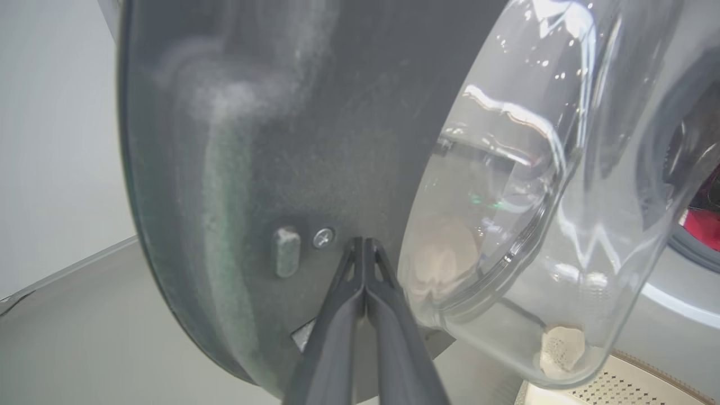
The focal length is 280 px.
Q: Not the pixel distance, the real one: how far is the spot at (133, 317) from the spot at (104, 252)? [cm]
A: 18.2
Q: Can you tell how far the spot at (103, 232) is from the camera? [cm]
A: 55.7
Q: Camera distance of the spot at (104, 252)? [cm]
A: 56.5
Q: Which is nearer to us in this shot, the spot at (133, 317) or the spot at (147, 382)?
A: spot at (147, 382)
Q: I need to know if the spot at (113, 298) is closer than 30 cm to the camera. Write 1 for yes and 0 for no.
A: 0
